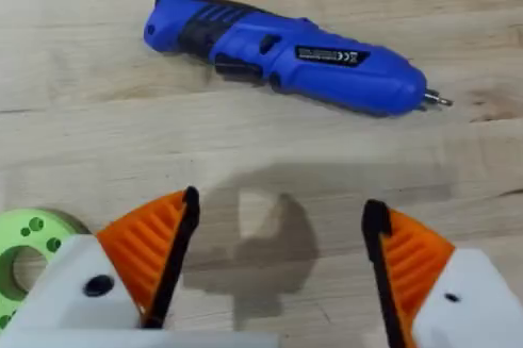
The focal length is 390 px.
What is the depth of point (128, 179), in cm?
29.6
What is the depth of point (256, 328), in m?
0.291
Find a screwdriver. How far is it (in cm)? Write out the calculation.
Location: (283, 53)
Opposite edges: (147, 19), (434, 91)
Size in pixels = sqrt((434 - 147)^2 + (91 - 19)^2) = 296 px
Actual size: about 21.6 cm
Distance from the camera = focal length * actual size / size in pixels = 390 * 21.6 / 296 = 28.5 cm
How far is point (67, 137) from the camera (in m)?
0.297
